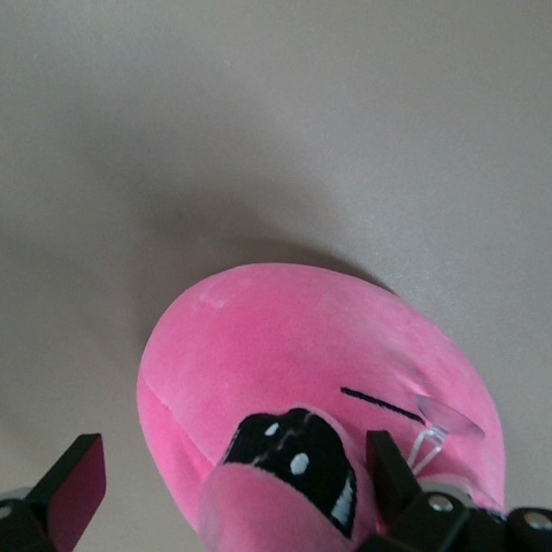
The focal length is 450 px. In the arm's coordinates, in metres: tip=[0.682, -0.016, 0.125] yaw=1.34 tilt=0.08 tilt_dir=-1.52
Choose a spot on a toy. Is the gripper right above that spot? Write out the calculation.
Toy: at (285, 345)
Spot straight below the gripper: (235, 439)
Error right in the picture ~ 0.018 m
Error up in the picture ~ 0.021 m
Picture right, in the arm's axes = (cos(yaw), sin(yaw)) = (cos(1.34), sin(1.34)) = (0.229, 0.973)
Picture up, in the arm's axes = (-sin(yaw), cos(yaw)) = (-0.973, 0.229)
Move = error right * picture right + error up * picture up = 0.018 * (0.229, 0.973) + 0.021 * (-0.973, 0.229) = (-0.016, 0.022) m
Target = tip + move = (0.682, -0.016) + (-0.016, 0.022) = (0.666, 0.006) m
Length of the move = sqrt((-0.016)**2 + 0.022**2) = 0.027 m
Lined up (within 0.02 m)? 0.027 >= 0.02, so no
